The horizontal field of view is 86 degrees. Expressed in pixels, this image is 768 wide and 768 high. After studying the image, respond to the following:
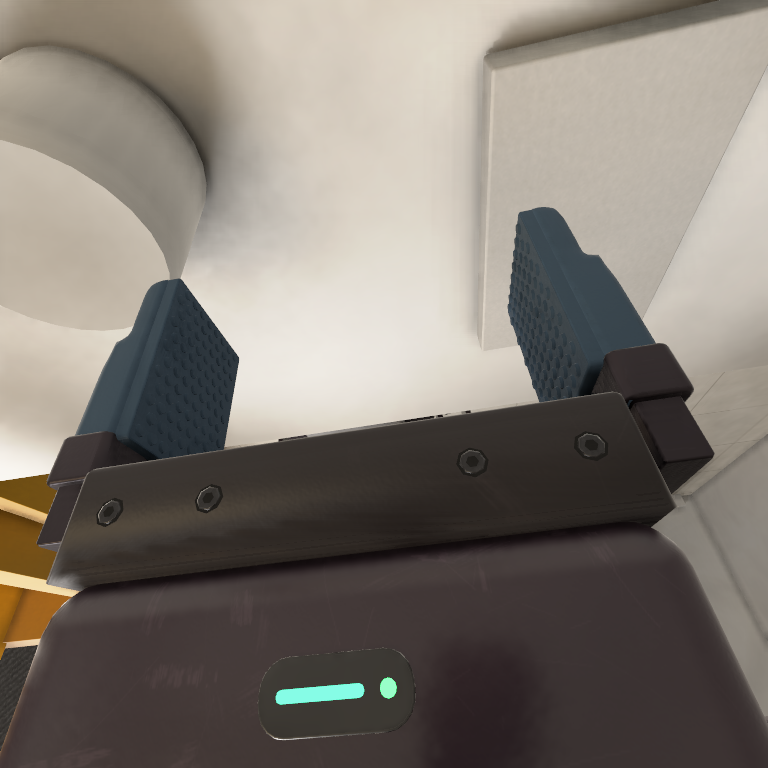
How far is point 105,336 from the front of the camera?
35.6 cm

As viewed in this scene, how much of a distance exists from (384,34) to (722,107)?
0.606 feet

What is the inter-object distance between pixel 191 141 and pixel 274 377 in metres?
0.229

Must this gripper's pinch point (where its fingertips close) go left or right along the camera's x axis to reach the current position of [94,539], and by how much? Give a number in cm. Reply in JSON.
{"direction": "left", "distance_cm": 3.9}

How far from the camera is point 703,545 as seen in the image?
2.987 metres

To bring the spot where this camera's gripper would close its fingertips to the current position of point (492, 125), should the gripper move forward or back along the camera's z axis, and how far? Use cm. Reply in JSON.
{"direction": "forward", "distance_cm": 9.2}

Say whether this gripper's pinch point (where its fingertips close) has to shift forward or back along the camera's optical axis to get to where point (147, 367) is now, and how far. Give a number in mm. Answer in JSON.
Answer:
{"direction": "back", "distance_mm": 30}

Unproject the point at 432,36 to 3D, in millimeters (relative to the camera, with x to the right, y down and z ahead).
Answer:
(24, -174, 205)

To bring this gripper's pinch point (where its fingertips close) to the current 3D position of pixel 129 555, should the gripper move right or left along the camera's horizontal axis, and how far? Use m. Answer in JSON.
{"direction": "left", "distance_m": 0.032}

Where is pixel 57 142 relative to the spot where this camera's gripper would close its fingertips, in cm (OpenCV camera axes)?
(-11.9, -6.6, 3.1)

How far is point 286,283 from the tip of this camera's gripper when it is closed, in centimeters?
21.4

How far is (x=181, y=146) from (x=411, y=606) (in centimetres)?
25.7

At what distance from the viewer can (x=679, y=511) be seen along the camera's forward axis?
10.303ft

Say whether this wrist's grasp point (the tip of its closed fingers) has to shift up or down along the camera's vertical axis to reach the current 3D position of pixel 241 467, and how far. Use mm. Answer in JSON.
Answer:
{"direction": "down", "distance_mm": 42}

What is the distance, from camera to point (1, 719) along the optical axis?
97.37 inches

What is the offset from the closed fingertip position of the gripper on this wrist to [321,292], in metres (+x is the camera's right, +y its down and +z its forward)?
(-0.043, -0.047, 0.206)

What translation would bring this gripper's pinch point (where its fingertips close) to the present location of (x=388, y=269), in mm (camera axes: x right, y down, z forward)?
(12, -62, 192)

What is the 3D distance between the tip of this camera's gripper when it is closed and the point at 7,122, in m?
0.153

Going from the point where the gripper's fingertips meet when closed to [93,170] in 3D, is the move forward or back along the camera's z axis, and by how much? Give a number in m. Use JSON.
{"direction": "forward", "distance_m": 0.038}

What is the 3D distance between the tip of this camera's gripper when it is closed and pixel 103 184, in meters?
0.127
